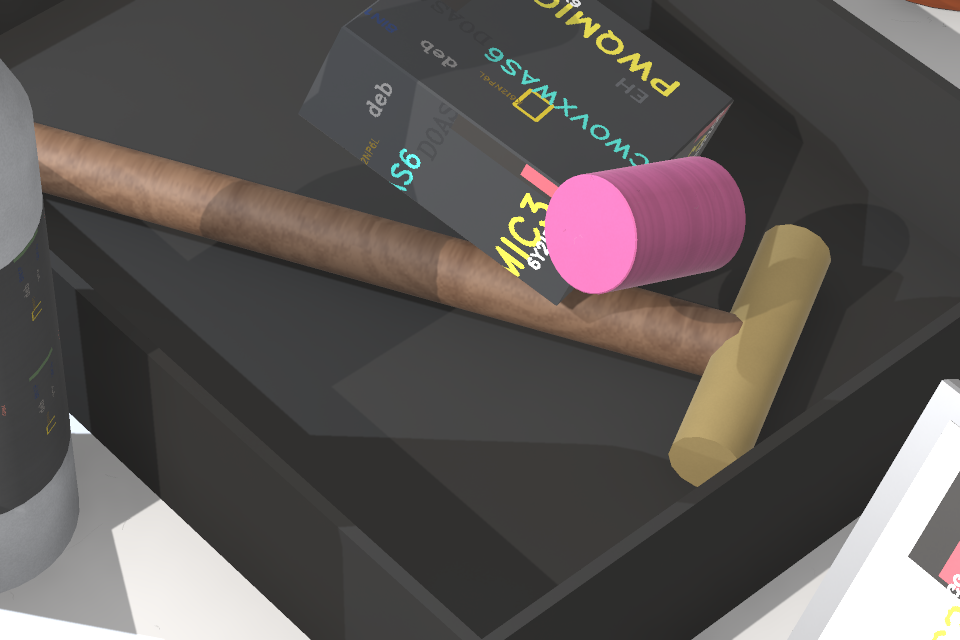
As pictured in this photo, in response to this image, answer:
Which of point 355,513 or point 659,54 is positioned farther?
point 659,54

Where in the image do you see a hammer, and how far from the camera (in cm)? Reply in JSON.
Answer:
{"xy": [479, 284], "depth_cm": 119.2}

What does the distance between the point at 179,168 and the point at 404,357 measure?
0.113 meters

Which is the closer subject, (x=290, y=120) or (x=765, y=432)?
(x=765, y=432)

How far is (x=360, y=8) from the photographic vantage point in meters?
1.324

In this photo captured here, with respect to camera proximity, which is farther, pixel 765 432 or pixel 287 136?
pixel 287 136

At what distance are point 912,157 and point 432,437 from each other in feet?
0.695

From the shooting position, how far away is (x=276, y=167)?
4.140 feet

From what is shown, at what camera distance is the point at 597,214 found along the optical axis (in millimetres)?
1107

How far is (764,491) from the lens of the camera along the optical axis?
108.7 cm

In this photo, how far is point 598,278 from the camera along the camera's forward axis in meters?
1.111

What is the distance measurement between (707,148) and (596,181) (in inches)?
6.86

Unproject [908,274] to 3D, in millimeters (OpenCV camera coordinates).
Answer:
(159, -17, 1227)

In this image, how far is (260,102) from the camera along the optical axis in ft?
4.220

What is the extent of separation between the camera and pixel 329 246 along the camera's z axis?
1206 millimetres

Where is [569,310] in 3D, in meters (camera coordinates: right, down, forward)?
(0.032, -0.003, 1.185)

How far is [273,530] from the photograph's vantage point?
3.577ft

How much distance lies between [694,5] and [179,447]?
300 millimetres
